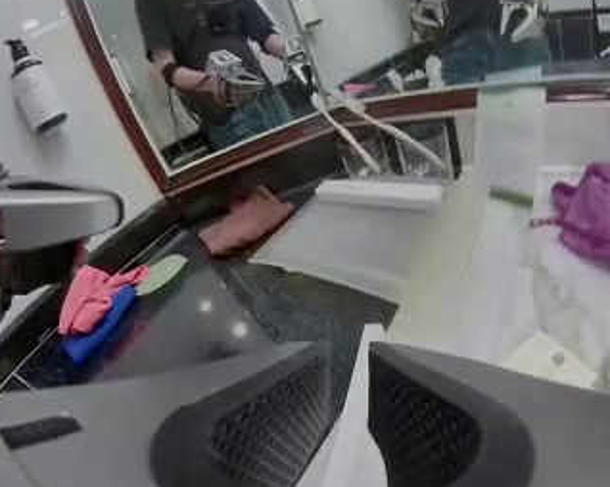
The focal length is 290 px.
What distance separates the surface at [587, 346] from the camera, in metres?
0.166 metres

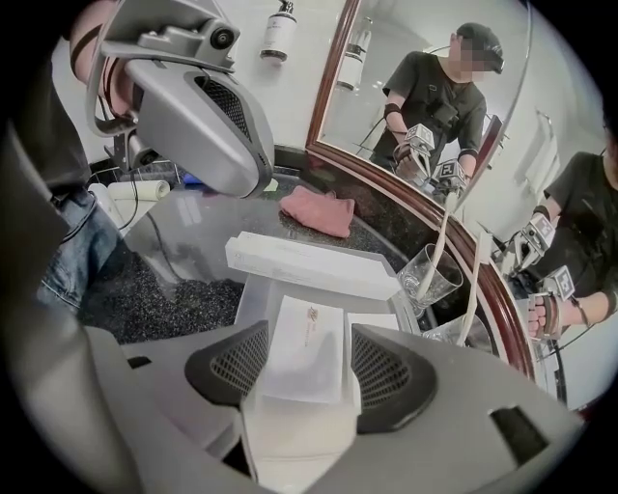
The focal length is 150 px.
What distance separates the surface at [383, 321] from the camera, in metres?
0.134 metres

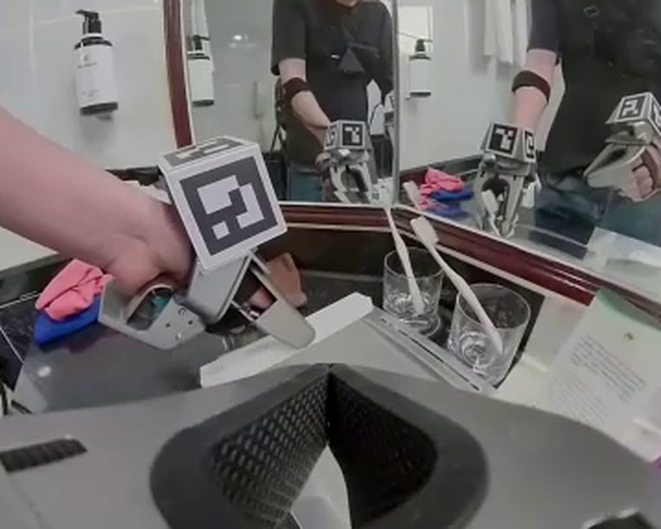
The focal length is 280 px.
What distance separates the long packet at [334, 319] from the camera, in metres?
0.323 metres

